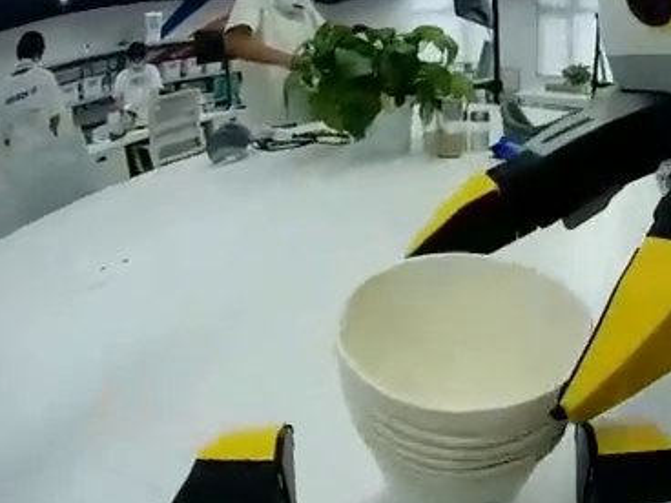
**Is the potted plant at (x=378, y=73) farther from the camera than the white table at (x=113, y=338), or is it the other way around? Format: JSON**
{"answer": "potted plant"}

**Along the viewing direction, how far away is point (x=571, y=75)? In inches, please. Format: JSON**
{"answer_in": 131.5}

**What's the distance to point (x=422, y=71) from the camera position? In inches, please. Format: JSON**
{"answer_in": 27.0}

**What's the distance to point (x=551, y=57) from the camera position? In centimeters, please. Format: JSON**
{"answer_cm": 434.4}

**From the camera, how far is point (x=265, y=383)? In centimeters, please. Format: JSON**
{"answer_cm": 24.8}

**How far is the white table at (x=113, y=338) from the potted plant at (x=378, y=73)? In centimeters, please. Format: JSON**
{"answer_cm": 61.6}

